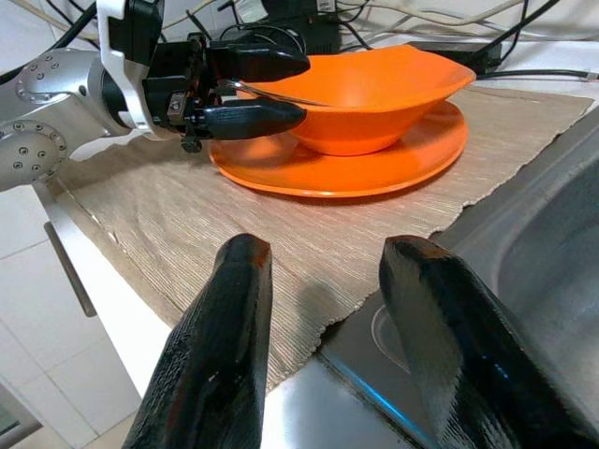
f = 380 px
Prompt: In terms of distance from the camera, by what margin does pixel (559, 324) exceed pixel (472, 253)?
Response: ~135 mm.

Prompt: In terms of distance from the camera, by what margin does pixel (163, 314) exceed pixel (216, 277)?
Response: ~115 mm.

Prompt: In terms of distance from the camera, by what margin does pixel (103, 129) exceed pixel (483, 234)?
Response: ~69 mm.

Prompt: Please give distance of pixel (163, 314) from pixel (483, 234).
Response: ~181 mm.

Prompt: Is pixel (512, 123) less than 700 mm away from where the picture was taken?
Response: Yes.

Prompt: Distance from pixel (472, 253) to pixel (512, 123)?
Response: ~190 mm.

